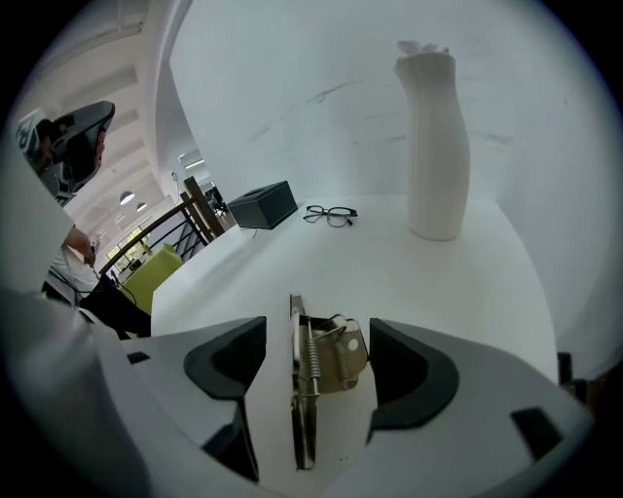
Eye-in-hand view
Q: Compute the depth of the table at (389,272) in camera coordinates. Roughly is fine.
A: Around 169 millimeters.
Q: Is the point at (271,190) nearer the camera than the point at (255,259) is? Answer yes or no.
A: No.
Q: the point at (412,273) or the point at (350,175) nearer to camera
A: The point at (412,273) is the nearer one.
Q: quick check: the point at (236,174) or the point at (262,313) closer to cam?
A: The point at (262,313) is nearer.
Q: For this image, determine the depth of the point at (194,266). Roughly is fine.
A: Depth: 367 millimeters.
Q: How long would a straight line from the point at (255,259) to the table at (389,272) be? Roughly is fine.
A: It's about 247 millimeters.
